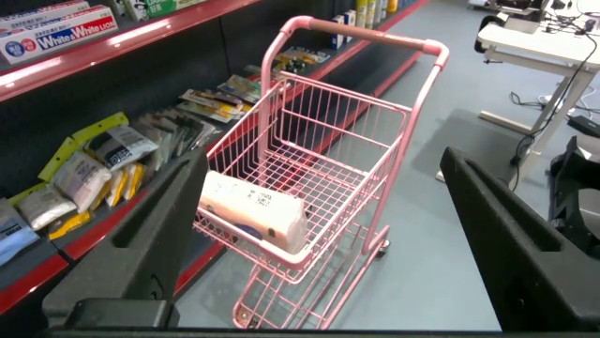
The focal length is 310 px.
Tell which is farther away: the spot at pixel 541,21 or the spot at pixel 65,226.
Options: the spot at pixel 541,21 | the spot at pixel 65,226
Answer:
the spot at pixel 541,21
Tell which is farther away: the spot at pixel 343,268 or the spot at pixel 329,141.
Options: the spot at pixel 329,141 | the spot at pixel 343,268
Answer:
the spot at pixel 329,141
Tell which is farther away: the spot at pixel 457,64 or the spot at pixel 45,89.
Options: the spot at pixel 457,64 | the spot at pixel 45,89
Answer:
the spot at pixel 457,64
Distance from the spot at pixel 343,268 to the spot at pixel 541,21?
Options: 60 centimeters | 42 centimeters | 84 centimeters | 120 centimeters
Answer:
120 centimeters
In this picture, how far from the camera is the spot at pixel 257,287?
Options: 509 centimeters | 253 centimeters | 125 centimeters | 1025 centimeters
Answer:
125 centimeters
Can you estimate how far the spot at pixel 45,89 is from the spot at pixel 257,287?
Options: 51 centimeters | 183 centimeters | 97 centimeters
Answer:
97 centimeters
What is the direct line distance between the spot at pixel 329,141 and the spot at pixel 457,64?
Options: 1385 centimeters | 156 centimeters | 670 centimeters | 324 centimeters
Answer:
156 centimeters
